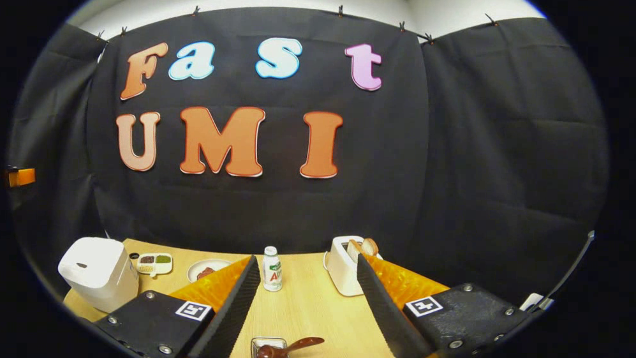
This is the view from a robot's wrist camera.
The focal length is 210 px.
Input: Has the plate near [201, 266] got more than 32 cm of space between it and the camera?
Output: yes
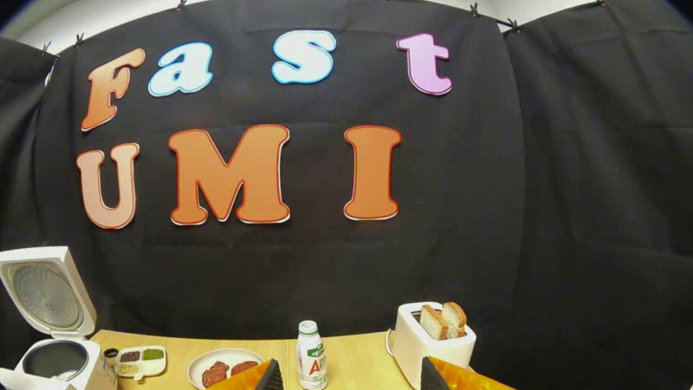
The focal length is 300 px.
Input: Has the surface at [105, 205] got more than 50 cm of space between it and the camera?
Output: yes
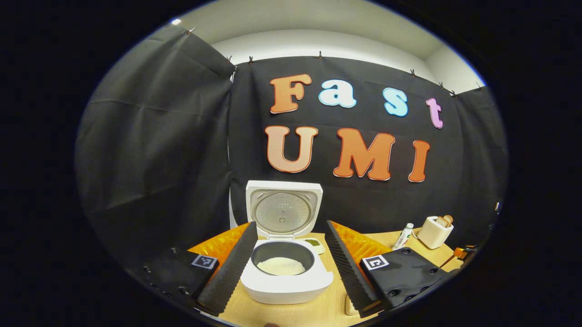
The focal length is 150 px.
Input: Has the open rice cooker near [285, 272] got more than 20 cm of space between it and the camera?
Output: yes
